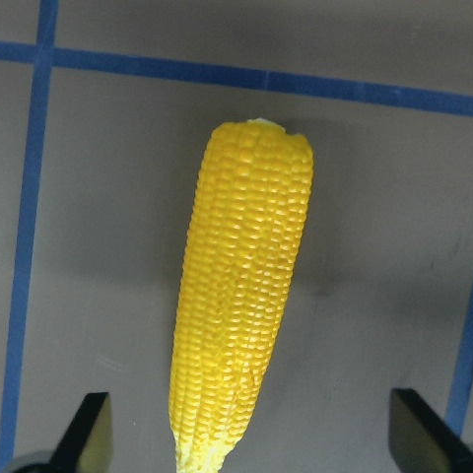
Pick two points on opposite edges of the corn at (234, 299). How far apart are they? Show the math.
True span ~ 4.8 cm
Endpoints: (179, 289), (284, 308)
Span in pixels = sqrt((284 - 179)**2 + (308 - 289)**2) = 107 px
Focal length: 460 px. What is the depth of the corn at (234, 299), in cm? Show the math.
Depth = focal length * true span / span in pixels = 460 * 4.8 / 107 = 20.6 cm
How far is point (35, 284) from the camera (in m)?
0.249
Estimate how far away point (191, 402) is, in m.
0.207
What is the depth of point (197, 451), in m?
0.213
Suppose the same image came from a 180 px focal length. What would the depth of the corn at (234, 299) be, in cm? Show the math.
Depth = focal length * true span / span in pixels = 180 * 4.8 / 107 = 8.1 cm
